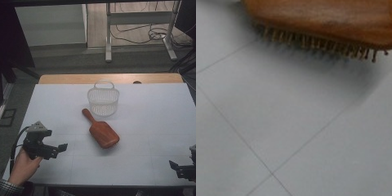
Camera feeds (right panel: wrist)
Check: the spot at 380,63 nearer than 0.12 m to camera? no
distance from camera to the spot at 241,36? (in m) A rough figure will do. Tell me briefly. Along the camera's viewing axis, the spot at 241,36 is 0.25 m out.
